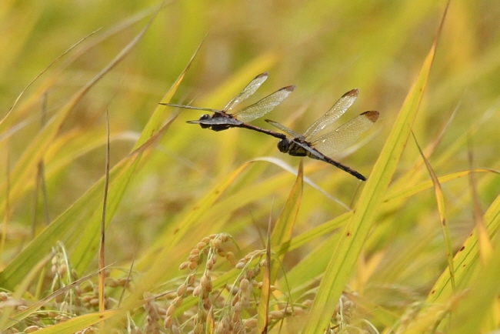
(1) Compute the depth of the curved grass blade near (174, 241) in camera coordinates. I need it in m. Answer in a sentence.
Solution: Its depth is about 0.406 metres.
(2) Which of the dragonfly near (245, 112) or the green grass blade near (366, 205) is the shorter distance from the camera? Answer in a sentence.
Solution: The green grass blade is closer to the camera.
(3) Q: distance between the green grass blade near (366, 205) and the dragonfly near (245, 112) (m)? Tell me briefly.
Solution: Close to 0.103 metres.
